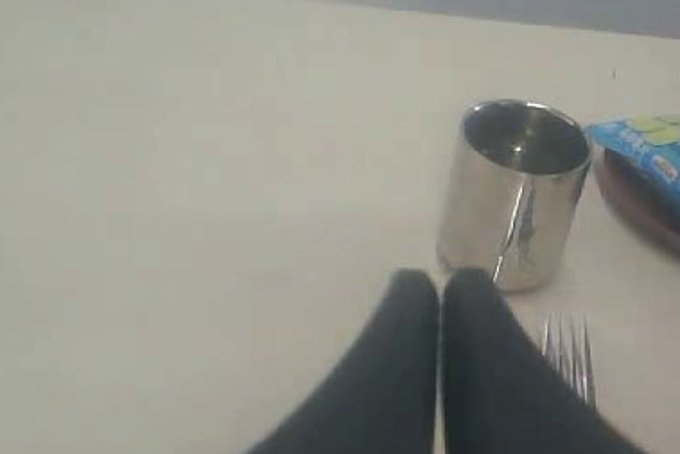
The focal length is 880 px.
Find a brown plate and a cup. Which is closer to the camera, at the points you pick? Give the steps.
Brown plate: pixel (666, 225), depth ≈ 50.8 cm
Cup: pixel (508, 194), depth ≈ 42.4 cm
Depths: 42.4 < 50.8
Closer to the camera: cup
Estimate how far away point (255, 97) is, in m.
0.593
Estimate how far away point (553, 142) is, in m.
0.468
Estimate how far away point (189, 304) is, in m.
0.427
